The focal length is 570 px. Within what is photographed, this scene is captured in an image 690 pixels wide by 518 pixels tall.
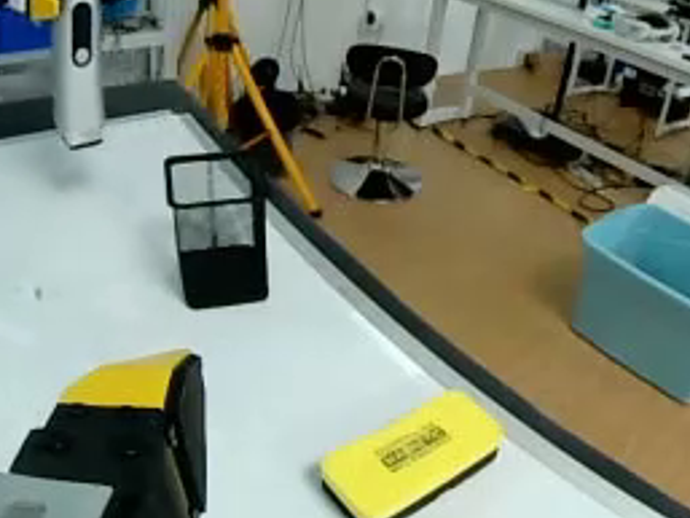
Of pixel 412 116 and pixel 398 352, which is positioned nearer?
pixel 398 352

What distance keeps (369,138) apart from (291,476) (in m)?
2.361

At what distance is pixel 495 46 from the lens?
360.0cm

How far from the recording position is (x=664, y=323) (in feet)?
4.127

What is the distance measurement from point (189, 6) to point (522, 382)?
81.96 inches

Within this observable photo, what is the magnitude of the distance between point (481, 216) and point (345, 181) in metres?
0.554

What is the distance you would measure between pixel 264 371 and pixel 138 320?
0.373ft

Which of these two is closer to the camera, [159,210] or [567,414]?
[159,210]

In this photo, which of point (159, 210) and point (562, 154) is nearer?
point (159, 210)

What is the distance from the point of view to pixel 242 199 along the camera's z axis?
0.406 m

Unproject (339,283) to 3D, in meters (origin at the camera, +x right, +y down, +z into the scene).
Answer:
(-0.005, 0.021, 0.491)

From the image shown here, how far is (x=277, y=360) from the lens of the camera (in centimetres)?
41.6

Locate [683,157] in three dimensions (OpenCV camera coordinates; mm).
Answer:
(1887, -524, 2734)

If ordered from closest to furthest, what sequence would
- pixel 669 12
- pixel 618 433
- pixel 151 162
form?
pixel 151 162, pixel 618 433, pixel 669 12

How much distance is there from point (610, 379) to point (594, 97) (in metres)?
2.676

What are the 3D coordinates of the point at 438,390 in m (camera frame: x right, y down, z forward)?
(0.062, 0.095, 0.397)

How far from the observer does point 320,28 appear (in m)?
2.780

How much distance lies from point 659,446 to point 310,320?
115.7 centimetres

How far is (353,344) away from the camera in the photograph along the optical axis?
0.432m

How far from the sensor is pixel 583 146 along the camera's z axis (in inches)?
89.98

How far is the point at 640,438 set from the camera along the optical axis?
4.043ft

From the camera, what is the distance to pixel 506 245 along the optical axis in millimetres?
1932

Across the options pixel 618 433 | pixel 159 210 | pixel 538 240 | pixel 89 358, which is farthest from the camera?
pixel 538 240
